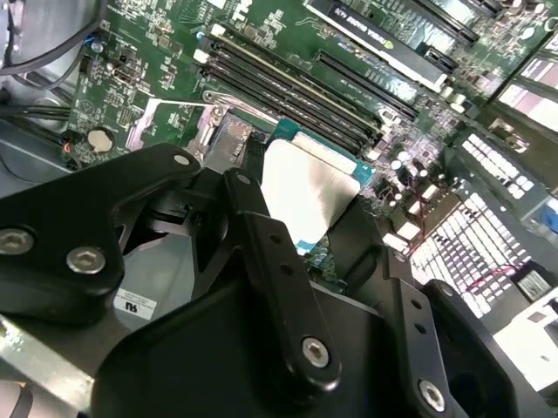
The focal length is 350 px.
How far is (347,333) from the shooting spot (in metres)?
0.08

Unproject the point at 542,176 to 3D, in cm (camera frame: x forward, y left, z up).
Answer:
(19.1, -14.8, 1.7)

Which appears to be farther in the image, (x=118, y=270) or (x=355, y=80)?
(x=355, y=80)

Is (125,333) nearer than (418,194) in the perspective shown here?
Yes

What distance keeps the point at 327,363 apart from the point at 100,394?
0.120 ft

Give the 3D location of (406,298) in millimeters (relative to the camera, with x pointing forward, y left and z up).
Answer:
(92, -34, -24)

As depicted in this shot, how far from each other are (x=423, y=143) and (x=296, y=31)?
0.14 metres

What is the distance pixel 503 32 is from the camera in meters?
0.24

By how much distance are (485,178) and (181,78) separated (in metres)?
0.23

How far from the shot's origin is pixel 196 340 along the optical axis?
6.1cm

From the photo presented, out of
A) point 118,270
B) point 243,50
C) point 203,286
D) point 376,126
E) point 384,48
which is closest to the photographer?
point 118,270

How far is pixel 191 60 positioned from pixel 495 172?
22.8 cm

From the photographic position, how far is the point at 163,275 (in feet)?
0.90

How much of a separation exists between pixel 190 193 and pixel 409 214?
0.799 feet

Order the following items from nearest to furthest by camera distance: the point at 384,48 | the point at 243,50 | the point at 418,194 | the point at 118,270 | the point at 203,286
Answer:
the point at 118,270 < the point at 203,286 < the point at 384,48 < the point at 243,50 < the point at 418,194

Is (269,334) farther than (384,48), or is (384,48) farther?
(384,48)

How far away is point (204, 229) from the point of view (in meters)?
0.11

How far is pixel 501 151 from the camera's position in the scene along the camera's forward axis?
0.738 ft

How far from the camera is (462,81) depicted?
0.840ft

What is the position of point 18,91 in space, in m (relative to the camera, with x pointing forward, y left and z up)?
(0.292, 0.221, 0.100)

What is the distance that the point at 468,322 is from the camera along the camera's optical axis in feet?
0.32

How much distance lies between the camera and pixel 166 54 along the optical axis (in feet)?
0.84

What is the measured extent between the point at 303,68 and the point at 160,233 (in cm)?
19.8
